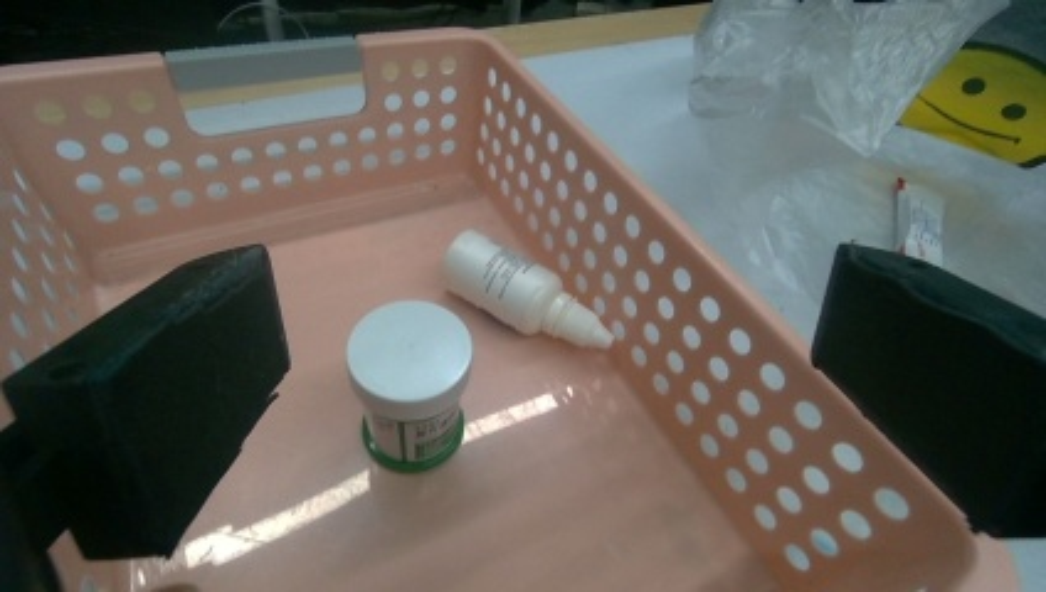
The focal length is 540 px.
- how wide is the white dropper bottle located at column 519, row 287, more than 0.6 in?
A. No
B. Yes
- B
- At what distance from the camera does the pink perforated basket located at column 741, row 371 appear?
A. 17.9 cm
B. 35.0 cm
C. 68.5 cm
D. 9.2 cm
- A
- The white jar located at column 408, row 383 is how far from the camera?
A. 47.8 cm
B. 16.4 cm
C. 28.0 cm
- B
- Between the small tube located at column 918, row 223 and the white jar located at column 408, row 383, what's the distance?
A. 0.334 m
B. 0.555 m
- A
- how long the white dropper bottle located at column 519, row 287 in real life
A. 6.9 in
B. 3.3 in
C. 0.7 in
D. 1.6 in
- B
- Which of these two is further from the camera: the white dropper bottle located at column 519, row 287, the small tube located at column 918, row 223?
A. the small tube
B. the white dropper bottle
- A
